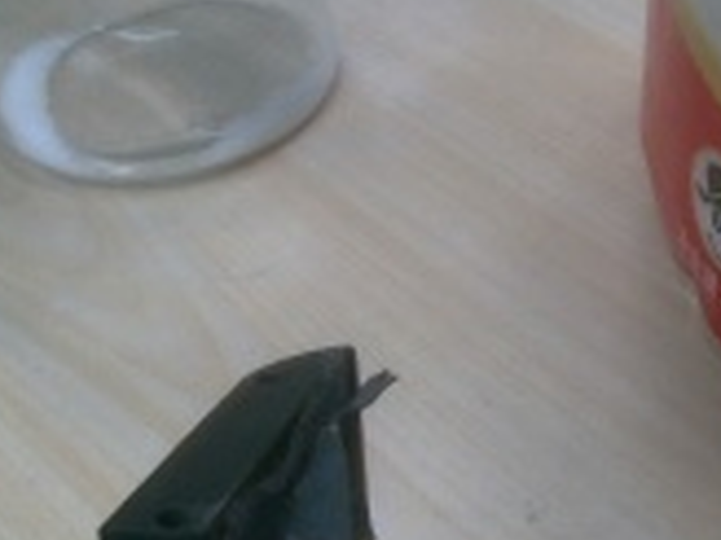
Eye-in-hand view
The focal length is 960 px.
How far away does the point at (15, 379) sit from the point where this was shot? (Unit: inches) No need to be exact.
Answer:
8 inches.
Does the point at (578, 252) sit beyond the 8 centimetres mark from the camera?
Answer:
Yes.
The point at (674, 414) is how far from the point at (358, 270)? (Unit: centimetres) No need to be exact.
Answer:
7 centimetres.
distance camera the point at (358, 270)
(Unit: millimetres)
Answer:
196 millimetres.
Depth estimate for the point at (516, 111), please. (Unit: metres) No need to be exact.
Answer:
0.22 metres.
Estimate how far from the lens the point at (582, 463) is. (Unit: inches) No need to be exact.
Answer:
6 inches.
